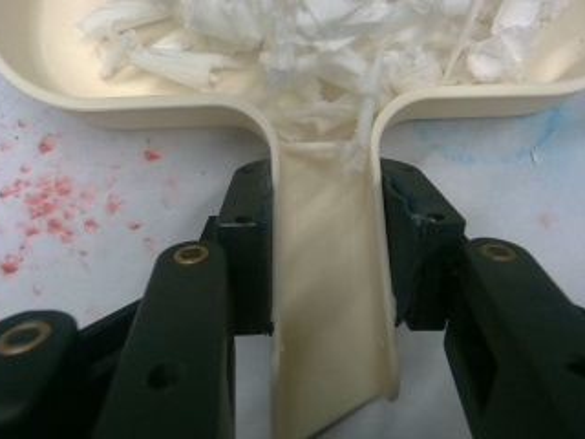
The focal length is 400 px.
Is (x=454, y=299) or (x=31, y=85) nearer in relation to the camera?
(x=454, y=299)

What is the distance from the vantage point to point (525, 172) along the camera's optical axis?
0.357ft

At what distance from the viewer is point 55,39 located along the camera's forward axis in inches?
4.19

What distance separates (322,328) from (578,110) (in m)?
0.096

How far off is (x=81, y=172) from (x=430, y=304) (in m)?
0.103

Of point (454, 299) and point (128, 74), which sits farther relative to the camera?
point (128, 74)

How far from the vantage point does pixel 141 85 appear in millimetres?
105

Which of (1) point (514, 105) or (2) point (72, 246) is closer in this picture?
(1) point (514, 105)

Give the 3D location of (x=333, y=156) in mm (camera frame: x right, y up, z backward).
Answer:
(10, 15, -96)

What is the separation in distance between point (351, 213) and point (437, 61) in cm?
4.2

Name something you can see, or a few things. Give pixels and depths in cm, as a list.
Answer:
- cream dustpan (328,302): 9.1 cm

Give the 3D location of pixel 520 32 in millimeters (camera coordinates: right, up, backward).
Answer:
(55, 45, -93)

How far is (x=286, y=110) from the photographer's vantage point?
96mm

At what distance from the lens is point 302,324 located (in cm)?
9.0

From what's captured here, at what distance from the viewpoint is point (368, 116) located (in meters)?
0.091

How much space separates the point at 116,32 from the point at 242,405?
0.333 feet

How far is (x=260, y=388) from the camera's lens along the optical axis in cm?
10.4

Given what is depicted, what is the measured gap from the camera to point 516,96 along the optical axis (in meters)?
0.084
